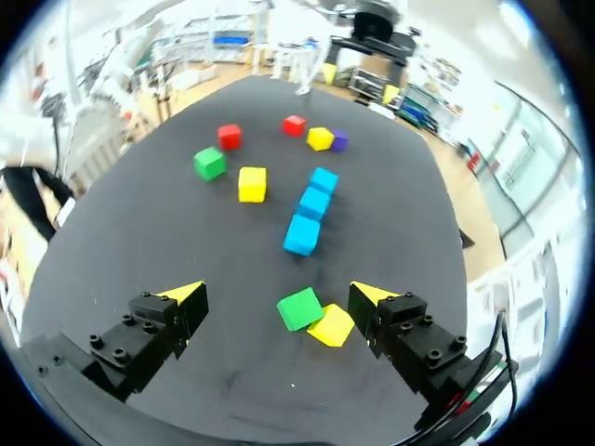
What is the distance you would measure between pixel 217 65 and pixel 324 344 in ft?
16.026

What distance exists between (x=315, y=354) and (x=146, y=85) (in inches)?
153.21

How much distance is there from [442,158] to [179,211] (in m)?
3.729

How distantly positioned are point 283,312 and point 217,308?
64 millimetres

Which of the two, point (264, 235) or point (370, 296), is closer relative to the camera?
point (370, 296)

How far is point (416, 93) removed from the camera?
2854mm

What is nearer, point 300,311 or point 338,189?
point 300,311

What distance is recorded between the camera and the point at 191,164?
268 millimetres

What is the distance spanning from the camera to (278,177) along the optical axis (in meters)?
0.279

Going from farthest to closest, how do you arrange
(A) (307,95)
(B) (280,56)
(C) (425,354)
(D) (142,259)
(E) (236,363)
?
1. (B) (280,56)
2. (A) (307,95)
3. (D) (142,259)
4. (E) (236,363)
5. (C) (425,354)

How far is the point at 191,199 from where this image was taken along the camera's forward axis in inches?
9.17

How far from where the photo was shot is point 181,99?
79.04 inches

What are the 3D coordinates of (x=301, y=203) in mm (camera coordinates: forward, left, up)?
(221, -19, 14)

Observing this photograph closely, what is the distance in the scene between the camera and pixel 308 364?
14.8 centimetres

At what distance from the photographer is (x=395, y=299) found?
2.81 inches

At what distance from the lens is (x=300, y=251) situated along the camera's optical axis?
0.207 m

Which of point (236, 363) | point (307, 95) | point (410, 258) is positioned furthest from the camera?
point (307, 95)

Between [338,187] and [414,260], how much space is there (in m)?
0.162

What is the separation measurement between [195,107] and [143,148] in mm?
177

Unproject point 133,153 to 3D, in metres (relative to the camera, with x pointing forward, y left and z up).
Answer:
(0.264, 0.274, 0.114)

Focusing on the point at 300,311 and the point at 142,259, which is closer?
the point at 300,311

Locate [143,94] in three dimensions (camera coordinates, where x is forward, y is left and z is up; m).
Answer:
(2.152, 2.354, 2.041)

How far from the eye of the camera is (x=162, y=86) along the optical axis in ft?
3.302
